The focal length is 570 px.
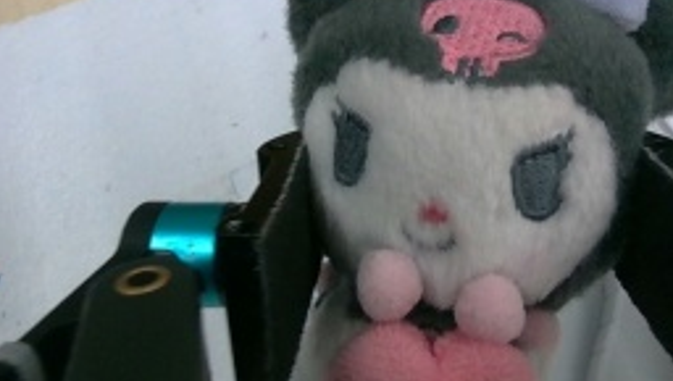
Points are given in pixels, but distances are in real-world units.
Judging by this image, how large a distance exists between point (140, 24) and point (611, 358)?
0.842 ft

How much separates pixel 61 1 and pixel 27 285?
173mm

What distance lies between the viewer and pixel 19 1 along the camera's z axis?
0.339 meters

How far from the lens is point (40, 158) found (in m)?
0.267

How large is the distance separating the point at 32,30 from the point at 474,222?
0.974 feet

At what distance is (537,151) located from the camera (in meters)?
0.073

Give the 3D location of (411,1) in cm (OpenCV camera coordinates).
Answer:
(1.1, -2.7, 8.0)

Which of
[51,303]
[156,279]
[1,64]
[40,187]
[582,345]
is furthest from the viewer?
[1,64]

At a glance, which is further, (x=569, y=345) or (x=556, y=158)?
(x=569, y=345)

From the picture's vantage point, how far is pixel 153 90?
0.273 m

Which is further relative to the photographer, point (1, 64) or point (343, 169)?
point (1, 64)

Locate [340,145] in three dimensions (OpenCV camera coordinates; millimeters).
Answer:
(1, -6, 81)

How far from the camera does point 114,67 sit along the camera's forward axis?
0.283 meters

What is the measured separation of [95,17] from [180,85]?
0.069 m

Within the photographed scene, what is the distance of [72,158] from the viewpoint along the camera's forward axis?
0.866 feet

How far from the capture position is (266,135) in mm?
249

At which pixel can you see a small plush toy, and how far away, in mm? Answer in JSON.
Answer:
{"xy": [466, 135], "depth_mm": 73}

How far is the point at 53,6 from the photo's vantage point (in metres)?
0.332
